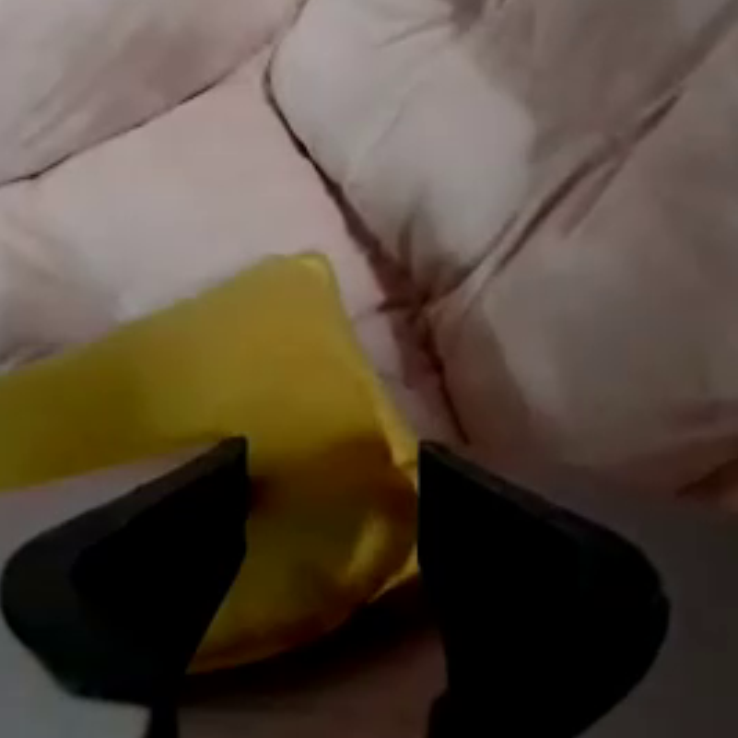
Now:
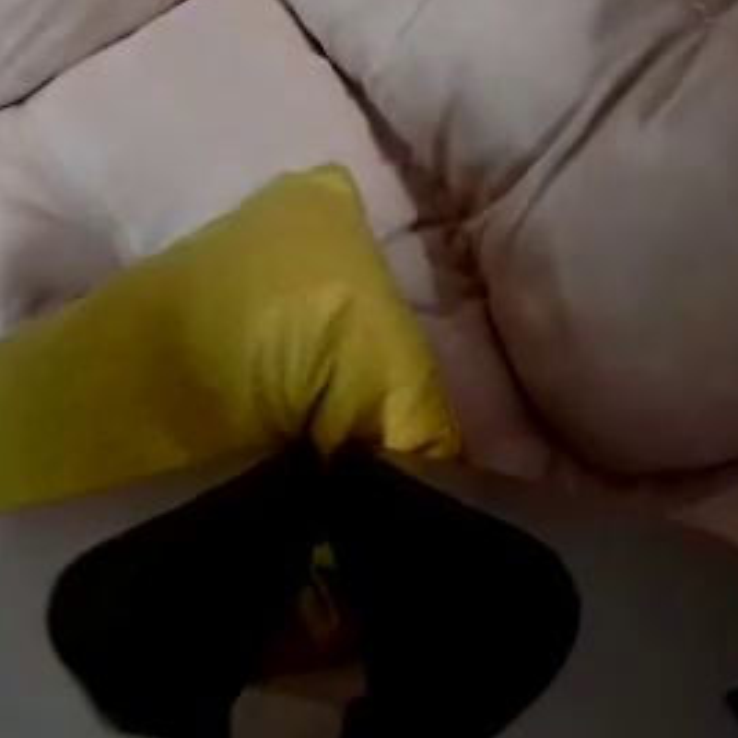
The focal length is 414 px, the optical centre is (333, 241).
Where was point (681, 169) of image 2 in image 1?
[591, 272]
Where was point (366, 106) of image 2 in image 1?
[343, 204]
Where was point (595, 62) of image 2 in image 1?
[531, 182]
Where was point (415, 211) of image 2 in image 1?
[383, 295]
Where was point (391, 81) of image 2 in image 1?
[364, 187]
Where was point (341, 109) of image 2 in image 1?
[321, 205]
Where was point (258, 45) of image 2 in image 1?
[252, 146]
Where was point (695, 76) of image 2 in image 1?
[605, 196]
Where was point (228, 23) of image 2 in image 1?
[225, 123]
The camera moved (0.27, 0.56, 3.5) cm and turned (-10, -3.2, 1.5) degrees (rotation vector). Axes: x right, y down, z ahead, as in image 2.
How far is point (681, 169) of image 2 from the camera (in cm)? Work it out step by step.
Match in image 1: (591, 272)
Lens distortion: too large to triangulate
Depth by eye ≈ 10.0 cm
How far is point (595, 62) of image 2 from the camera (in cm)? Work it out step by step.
Match in image 1: (531, 182)
Lens distortion: too large to triangulate
Depth by eye ≈ 12.7 cm
